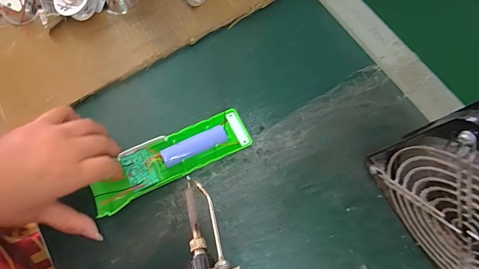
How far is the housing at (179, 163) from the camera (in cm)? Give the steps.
Endpoints: (92, 195), (242, 120)
Physical size ≈ 16.1 cm
Size in pixels = √((242 - 92)² + (195 - 120)²) = 168 px
Focal length ≈ 330 px
Depth = focal length × physical size / size in pixels = 330 × 16.1 / 168 = 31.6 cm
